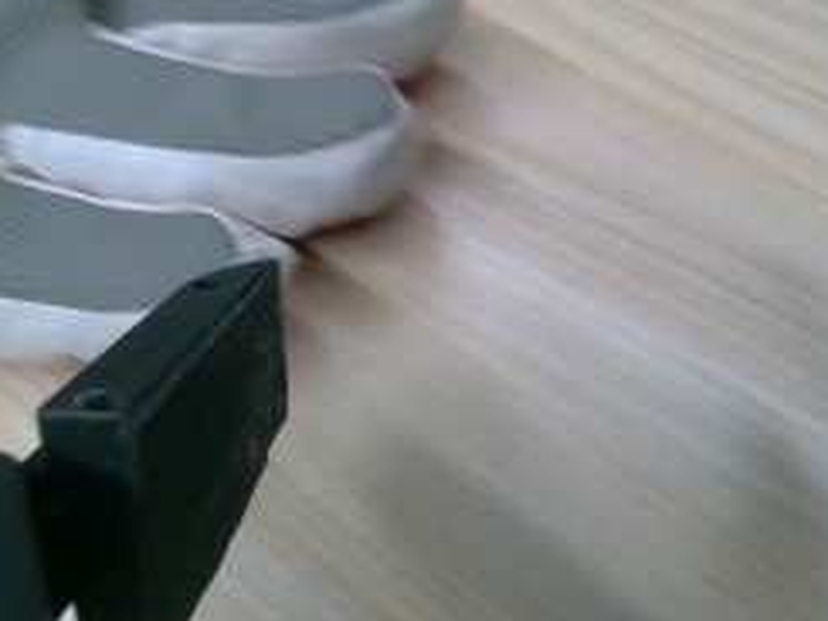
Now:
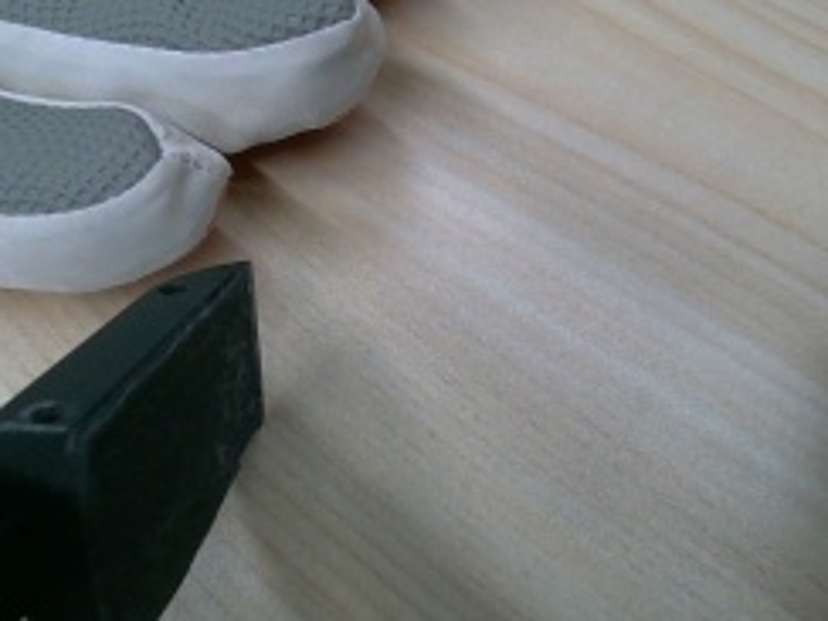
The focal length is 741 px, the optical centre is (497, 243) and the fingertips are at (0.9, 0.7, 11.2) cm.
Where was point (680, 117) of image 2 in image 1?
[684, 179]
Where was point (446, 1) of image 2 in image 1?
[468, 80]
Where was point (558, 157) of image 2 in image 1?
[578, 223]
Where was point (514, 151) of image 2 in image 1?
[538, 218]
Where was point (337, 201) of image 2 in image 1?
[386, 274]
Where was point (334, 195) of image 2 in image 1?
[382, 269]
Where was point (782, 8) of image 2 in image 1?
[770, 71]
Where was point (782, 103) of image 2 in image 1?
[774, 161]
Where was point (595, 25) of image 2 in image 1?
[603, 96]
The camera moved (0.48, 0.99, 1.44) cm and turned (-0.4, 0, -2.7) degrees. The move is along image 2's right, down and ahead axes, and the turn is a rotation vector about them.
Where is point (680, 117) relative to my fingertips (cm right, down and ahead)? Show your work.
Same point in image 1: (684, 179)
Lens distortion: small
Without the rotation = (684, 179) rotated by (0.4, 0, 2.7) degrees = (687, 183)
Disparity in y = 183 - 117 = 66 px
Pixels from centre = 183 - 243 = -60 px
Depth = (focal length * move down - pixels from centre * move ahead) / disparity = (741 * 0.99 - (-60) * 1.44) / 66 = (733.59 - (-86.4)) / 66 = 819.99 / 66 = 12.4 cm
Right of the camera = (x - centre x) * depth / focal length = (680 - 497) * 12.4 / 741 = 3.1 cm
Down from the camera = (y - centre y) * depth / focal length = (117 - 243) * 12.4 / 741 = -2.1 cm
From the fingertips = (right, down, depth) - fingertips = (3.1, -2.1, 12.4) - (0.9, 0.7, 11.2) = (2.2, -2.8, 1.2) cm
Is that point where the fingertips would close? no
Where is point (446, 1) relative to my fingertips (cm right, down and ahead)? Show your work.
Same point in image 1: (468, 80)
Lens distortion: small
Without the rotation = (468, 80) rotated by (0.4, 0, 2.7) degrees = (476, 73)
Disparity in y = 73 - 1 = 72 px
Pixels from centre = 73 - 243 = -170 px
Depth = (focal length * move down - pixels from centre * move ahead) / disparity = (741 * 0.99 - (-170) * 1.44) / 72 = (733.59 - (-244.8)) / 72 = 978.39 / 72 = 13.6 cm
Right of the camera = (x - centre x) * depth / focal length = (446 - 497) * 13.6 / 741 = -0.9 cm
Down from the camera = (y - centre y) * depth / focal length = (1 - 243) * 13.6 / 741 = -4.4 cm
From the fingertips = (right, down, depth) - fingertips = (-0.9, -4.4, 13.6) - (0.9, 0.7, 11.2) = (-1.8, -5.1, 2.4) cm
Is that point where the fingertips would close? no
